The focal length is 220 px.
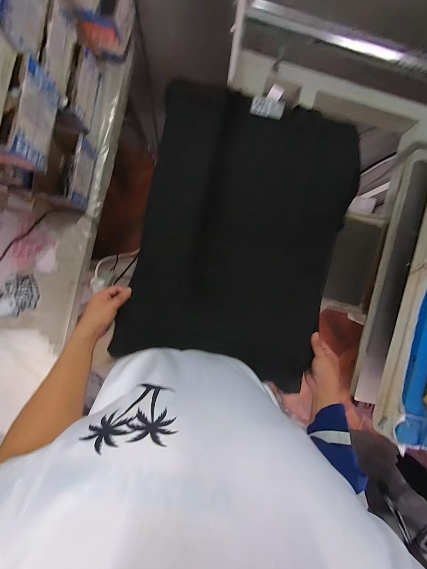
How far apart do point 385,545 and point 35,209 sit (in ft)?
2.690

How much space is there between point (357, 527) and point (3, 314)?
785mm

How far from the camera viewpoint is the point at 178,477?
0.557ft

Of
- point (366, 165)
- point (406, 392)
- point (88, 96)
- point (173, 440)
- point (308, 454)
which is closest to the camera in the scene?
point (173, 440)

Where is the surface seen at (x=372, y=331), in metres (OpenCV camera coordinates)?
(0.373, 0.111, 0.507)

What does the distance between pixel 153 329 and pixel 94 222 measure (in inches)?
13.38

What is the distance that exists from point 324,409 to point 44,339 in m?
0.691

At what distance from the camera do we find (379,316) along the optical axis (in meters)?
0.500

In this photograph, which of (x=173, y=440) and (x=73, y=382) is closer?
(x=173, y=440)

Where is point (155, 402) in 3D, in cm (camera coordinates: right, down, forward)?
(-6.3, 12.8, 23.5)

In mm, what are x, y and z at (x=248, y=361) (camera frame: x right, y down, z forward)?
(78, 172, 482)

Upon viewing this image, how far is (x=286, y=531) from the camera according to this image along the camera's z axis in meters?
0.157

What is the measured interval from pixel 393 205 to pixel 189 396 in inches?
24.62

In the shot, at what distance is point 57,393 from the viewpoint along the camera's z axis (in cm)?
36.0

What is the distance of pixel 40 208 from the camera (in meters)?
0.562

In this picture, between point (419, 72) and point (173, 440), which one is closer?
point (173, 440)

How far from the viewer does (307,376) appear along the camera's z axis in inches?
19.78

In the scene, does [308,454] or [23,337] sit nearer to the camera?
[308,454]

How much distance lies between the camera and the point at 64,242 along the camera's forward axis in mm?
571

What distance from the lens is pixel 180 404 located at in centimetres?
24.3

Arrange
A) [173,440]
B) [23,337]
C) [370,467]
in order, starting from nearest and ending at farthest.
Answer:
[173,440] < [23,337] < [370,467]

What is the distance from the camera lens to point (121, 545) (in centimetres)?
13.1

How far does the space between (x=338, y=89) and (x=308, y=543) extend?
3.092 feet
